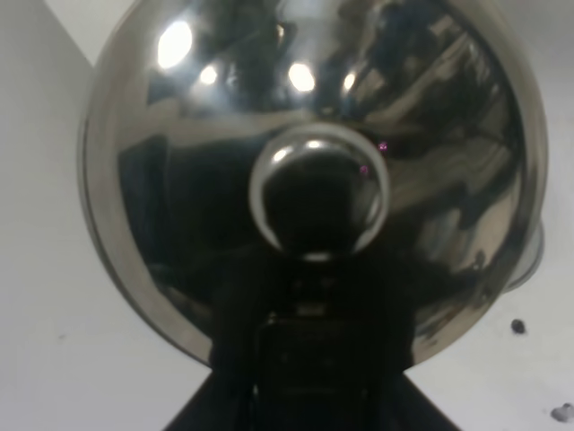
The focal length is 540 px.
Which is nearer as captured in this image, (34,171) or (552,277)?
(552,277)

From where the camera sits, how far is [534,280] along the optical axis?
255mm

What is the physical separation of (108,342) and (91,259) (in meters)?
0.062

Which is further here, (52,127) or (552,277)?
(52,127)

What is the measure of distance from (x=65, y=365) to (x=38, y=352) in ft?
0.068

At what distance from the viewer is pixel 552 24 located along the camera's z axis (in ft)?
0.574

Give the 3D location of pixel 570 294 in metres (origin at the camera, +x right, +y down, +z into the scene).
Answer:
(0.129, 0.036, 0.250)

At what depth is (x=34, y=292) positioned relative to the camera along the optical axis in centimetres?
37.3

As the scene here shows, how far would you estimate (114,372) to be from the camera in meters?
0.402

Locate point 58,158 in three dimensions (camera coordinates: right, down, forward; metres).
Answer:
(-0.156, -0.038, 0.378)

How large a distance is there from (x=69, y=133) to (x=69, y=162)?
20 millimetres

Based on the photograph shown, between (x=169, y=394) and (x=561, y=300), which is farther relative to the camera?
(x=169, y=394)

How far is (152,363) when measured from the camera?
0.419 metres

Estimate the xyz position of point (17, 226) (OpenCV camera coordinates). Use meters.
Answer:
(-0.178, 0.009, 0.365)

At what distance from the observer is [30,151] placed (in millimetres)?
370

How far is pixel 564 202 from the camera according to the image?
8.59 inches

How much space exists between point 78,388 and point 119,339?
0.042m

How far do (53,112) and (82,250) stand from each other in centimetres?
9.7

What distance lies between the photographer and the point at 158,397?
422 millimetres

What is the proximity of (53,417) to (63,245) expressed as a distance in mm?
122

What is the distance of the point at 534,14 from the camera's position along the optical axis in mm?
177
